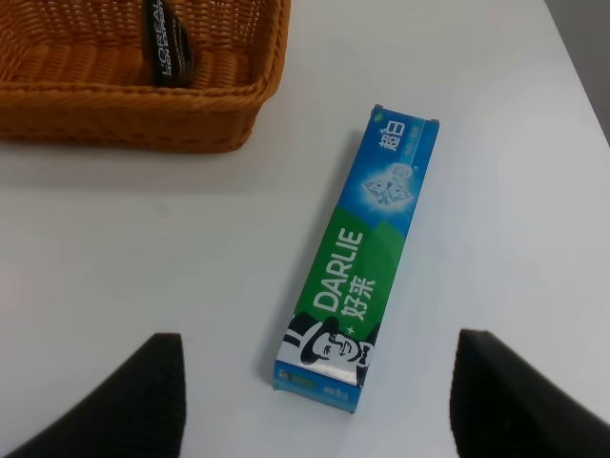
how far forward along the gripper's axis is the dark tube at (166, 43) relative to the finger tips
Looks like 0.358 m.
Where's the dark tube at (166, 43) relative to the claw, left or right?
The answer is left.
